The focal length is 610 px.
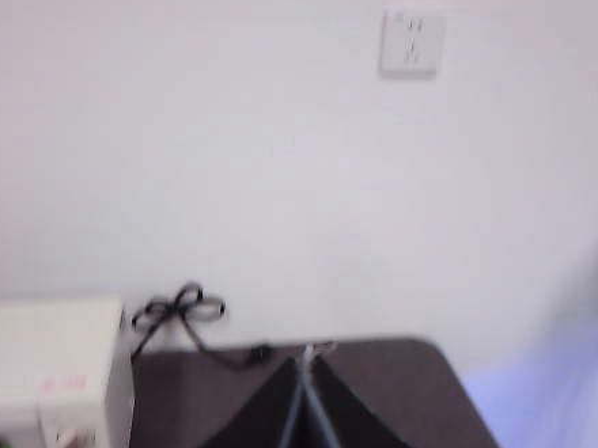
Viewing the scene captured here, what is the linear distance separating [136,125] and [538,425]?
1011 mm

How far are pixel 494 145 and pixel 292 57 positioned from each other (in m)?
0.357

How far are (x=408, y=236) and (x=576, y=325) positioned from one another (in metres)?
0.429

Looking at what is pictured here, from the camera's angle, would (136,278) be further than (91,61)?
Yes

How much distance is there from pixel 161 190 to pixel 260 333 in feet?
1.005

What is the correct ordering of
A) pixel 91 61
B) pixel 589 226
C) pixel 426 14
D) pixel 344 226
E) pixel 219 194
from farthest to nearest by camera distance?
pixel 589 226, pixel 344 226, pixel 219 194, pixel 426 14, pixel 91 61

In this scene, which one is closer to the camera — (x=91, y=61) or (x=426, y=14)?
(x=91, y=61)

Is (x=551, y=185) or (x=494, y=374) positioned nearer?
(x=551, y=185)

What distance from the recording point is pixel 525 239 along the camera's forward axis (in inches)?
42.26

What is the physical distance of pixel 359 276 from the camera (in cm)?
103.5

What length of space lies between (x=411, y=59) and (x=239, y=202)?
1.075ft

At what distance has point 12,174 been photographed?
856 mm

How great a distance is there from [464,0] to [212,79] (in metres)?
0.369

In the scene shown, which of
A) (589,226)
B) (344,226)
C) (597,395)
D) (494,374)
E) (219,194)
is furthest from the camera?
(597,395)

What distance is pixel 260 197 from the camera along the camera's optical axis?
94.3cm

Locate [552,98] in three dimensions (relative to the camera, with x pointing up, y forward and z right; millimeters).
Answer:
(196, 968, 396)

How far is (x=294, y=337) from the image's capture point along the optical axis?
106.2cm

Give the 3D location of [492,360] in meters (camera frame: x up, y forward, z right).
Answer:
(-0.266, 1.178, 0.376)

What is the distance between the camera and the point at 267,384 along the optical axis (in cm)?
11.2

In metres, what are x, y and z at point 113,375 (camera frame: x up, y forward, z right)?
(-0.167, 0.670, -0.204)

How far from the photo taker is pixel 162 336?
1014 mm

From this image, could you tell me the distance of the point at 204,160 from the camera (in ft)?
2.957

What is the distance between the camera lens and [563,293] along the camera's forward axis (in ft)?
3.749
